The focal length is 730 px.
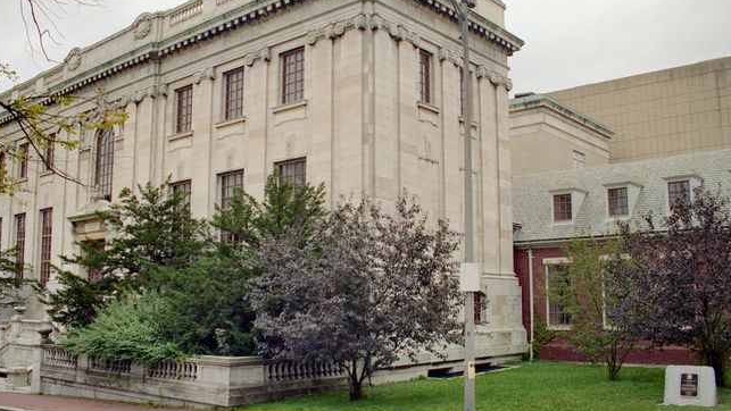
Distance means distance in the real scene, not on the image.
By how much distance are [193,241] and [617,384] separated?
13769 mm

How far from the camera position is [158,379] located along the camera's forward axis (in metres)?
20.2

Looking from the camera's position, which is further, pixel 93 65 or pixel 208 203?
pixel 93 65

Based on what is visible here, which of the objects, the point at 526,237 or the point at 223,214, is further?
the point at 526,237

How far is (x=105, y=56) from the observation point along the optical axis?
3591 cm

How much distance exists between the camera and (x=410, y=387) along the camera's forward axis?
2107 centimetres

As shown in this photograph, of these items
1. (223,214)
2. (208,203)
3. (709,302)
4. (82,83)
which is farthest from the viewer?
(82,83)

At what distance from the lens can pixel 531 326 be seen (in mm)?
29577

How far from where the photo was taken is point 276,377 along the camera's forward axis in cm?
1930

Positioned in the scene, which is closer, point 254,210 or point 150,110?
point 254,210

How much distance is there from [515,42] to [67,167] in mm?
23143

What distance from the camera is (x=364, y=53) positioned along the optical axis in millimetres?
24396

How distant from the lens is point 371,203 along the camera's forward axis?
18835 millimetres

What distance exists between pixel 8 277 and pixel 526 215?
26000 mm

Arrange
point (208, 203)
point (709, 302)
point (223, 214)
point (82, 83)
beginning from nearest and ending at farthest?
1. point (709, 302)
2. point (223, 214)
3. point (208, 203)
4. point (82, 83)

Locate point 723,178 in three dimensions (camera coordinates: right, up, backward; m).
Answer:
(13.76, 1.03, -28.06)

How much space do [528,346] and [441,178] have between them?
8.11m

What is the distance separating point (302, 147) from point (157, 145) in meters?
9.21

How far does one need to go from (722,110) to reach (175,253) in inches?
1819

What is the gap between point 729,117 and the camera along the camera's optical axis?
54.8m

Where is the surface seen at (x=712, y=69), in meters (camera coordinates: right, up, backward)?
(26.33, 10.33, -55.25)

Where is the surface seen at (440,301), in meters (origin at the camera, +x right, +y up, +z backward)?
(1.83, -2.34, -17.85)

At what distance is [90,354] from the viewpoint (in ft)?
74.8
